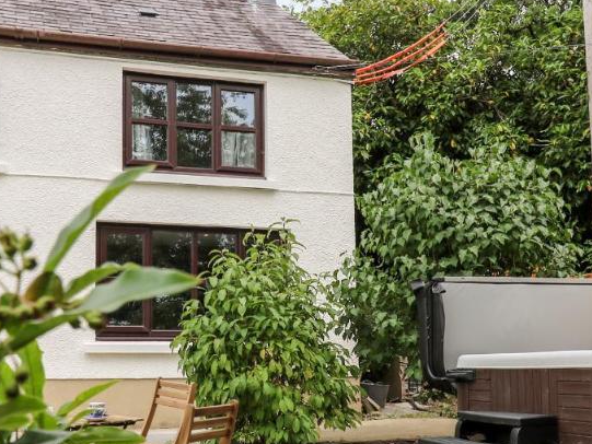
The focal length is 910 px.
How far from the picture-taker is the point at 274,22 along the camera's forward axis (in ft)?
42.3

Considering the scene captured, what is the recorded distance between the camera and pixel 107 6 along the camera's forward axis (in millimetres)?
12176

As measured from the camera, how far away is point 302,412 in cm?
762

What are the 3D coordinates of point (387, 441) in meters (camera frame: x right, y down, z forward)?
(0.87, 2.08, 8.61)

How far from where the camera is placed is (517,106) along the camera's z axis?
565 inches

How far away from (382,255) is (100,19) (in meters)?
5.10

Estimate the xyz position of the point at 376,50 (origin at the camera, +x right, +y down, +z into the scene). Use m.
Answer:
(1.44, -3.05, 16.20)

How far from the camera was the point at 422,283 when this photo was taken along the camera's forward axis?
7.62 metres

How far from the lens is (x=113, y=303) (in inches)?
23.6

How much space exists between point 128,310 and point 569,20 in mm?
8606

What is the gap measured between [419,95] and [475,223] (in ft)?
19.3

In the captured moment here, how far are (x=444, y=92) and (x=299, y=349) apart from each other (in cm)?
778

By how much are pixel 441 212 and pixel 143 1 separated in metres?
5.86

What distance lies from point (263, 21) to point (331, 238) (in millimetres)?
3410

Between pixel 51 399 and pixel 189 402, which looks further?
pixel 51 399

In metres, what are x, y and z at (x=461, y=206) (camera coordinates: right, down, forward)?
(1.66, -0.16, 9.12)

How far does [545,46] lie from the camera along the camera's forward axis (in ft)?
47.4

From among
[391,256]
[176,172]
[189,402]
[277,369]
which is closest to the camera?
[189,402]

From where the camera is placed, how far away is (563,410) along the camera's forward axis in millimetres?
5927

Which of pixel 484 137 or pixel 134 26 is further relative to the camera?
pixel 484 137

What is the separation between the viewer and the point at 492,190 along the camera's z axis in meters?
9.24

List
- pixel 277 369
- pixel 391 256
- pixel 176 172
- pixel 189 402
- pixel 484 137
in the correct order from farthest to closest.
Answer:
pixel 484 137
pixel 176 172
pixel 391 256
pixel 277 369
pixel 189 402

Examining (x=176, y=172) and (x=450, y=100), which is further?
(x=450, y=100)
